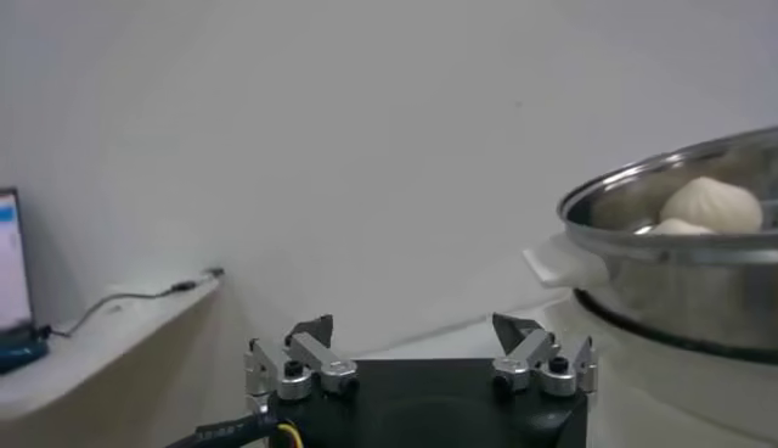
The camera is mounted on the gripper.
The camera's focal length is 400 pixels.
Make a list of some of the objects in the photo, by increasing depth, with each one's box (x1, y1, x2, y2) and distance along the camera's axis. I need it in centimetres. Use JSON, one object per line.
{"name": "metal steamer pot", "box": [524, 128, 778, 363], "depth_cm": 21.5}
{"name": "white steamed bun", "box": [649, 218, 714, 235], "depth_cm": 31.1}
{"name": "white steamed bun", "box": [660, 177, 763, 233], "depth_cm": 35.1}
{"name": "laptop", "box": [0, 187, 47, 373], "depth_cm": 51.0}
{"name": "black cable", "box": [49, 268, 225, 338], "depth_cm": 67.3}

